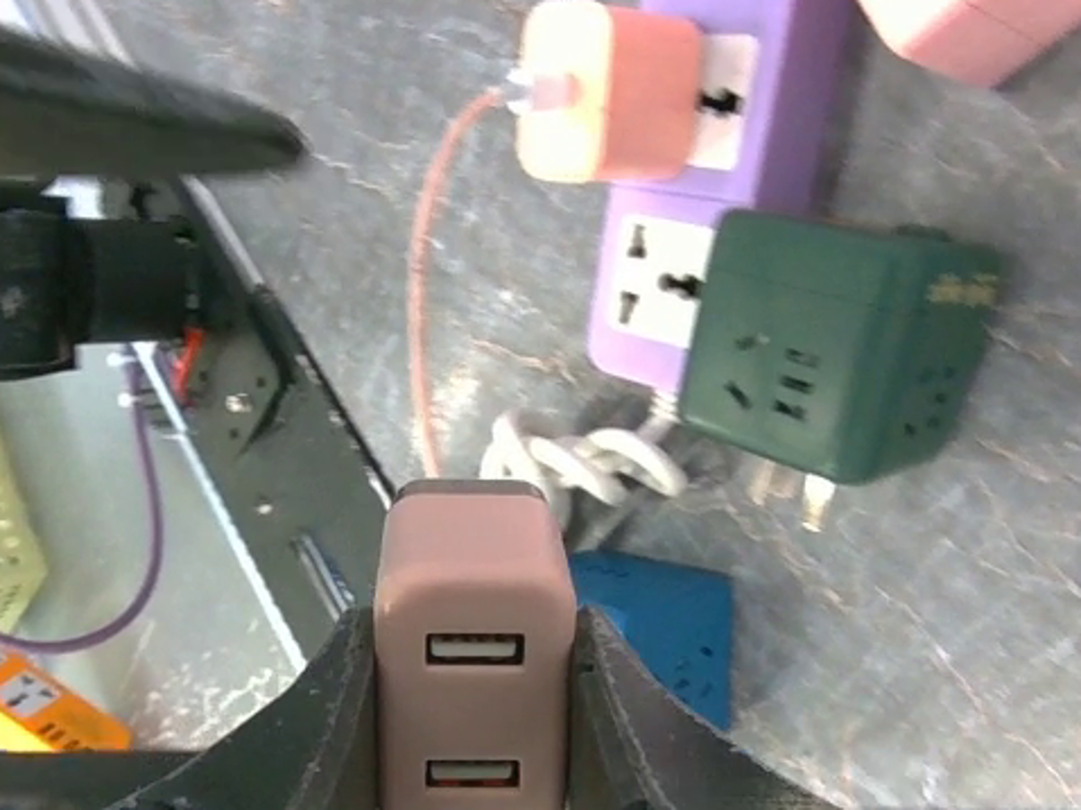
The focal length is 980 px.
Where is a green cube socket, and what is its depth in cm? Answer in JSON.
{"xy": [837, 345], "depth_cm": 22.3}
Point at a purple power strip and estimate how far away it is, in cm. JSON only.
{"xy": [765, 184], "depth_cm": 26.2}
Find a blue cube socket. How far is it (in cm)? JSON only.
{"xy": [666, 602], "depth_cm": 30.2}
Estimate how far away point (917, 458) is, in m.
0.25
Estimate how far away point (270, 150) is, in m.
0.13
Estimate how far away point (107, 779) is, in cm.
14.2
